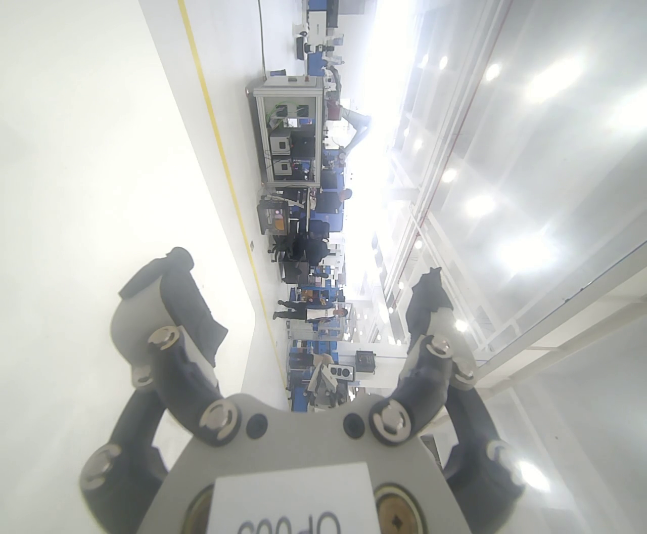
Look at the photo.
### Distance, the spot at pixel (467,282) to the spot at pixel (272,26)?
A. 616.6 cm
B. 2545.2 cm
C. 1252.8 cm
A

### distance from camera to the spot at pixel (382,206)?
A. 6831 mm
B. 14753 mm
A

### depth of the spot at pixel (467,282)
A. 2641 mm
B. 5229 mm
B

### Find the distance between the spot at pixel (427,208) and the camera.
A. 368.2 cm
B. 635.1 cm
B

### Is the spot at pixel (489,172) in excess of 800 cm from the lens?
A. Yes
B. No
B

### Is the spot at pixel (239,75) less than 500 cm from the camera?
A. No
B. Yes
B

